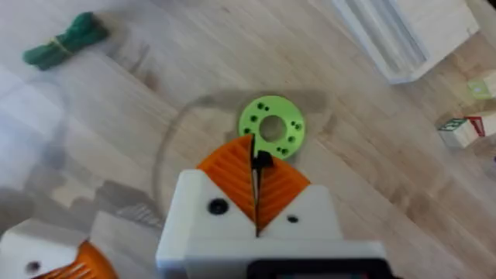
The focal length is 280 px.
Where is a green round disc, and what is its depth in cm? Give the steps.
Position in the image: (269, 105)
Endpoints: (239, 118), (304, 133)
Span in pixels = sqrt((304 - 239)**2 + (133 - 118)**2) = 67 px
Real span ~ 9.0 cm
Depth = focal length * real span / span in pixels = 280 * 9.0 / 67 = 37.6 cm
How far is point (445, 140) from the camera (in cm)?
42.5
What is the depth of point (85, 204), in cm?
38.8
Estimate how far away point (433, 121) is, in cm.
42.6
